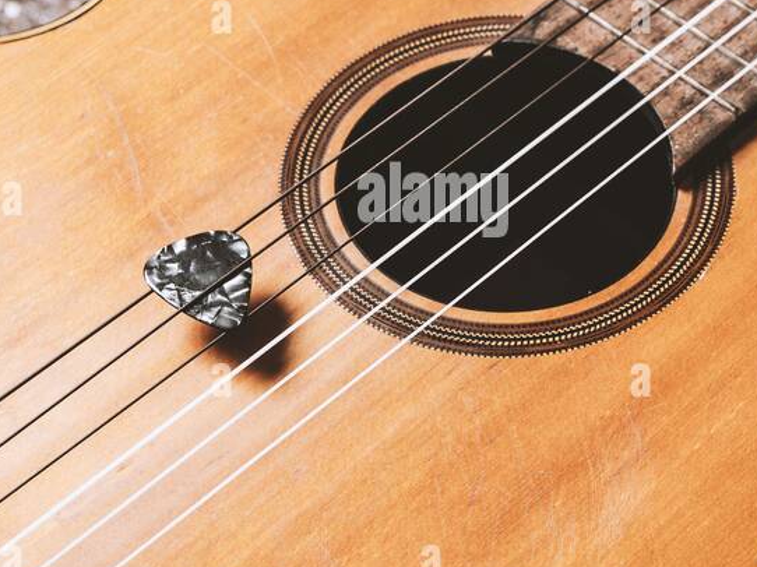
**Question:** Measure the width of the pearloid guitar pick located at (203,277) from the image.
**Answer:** Around 2.4 cm.

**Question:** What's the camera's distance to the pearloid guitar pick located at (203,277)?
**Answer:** Around 49.9 cm.

